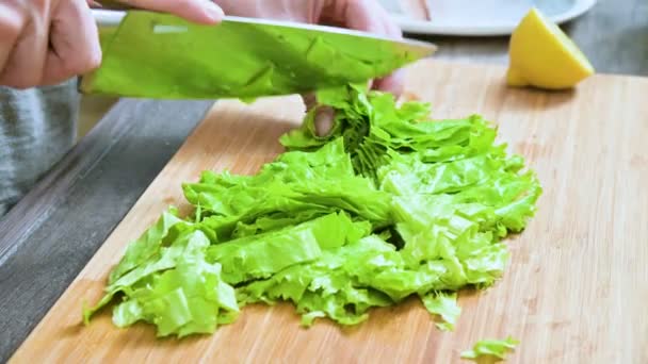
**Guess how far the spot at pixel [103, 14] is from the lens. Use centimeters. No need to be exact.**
77 cm

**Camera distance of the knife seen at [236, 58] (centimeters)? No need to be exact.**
82 cm

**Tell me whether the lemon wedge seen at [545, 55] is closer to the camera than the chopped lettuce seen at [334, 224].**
no

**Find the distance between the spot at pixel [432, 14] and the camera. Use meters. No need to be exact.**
1.03 m

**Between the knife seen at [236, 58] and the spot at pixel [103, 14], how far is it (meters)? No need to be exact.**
0.09 m

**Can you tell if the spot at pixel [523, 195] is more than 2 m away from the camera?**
no

